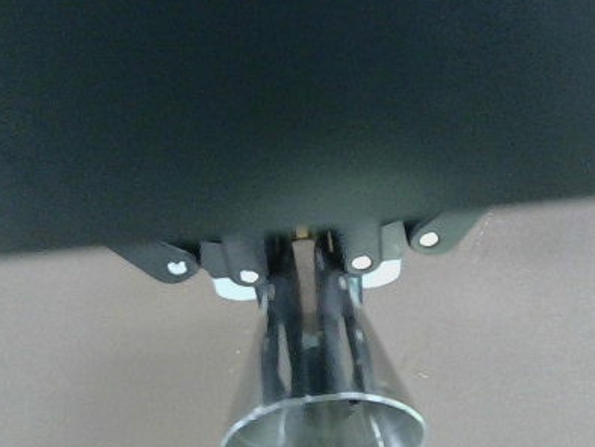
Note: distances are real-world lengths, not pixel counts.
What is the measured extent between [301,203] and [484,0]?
1.14 inches

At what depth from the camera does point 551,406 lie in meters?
0.349

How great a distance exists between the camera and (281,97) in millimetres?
70

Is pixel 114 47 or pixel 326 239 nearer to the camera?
pixel 114 47

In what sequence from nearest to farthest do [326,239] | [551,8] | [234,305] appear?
[551,8]
[326,239]
[234,305]

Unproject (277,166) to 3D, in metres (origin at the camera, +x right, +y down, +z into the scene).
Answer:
(-0.002, -0.006, 0.076)

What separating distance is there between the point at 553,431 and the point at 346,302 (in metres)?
0.235

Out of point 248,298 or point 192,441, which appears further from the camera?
point 192,441

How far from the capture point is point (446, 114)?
0.071 metres

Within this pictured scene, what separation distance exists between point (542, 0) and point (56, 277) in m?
0.319

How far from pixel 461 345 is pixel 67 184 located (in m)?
0.297

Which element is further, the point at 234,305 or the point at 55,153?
the point at 234,305

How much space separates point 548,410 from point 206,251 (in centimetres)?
25.0

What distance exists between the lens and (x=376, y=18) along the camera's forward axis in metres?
0.065

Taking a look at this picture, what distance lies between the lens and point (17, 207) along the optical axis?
79 millimetres

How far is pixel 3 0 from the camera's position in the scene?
6.4 cm

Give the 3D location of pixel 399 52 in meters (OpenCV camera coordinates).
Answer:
(0.010, -0.016, 0.067)

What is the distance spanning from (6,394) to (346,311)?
0.832ft

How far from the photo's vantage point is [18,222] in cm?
8.0

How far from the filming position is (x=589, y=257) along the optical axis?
0.339 meters

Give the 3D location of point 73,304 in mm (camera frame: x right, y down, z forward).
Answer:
(-110, 40, 348)

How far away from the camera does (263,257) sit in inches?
6.83

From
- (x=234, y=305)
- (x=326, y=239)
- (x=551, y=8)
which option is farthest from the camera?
(x=234, y=305)
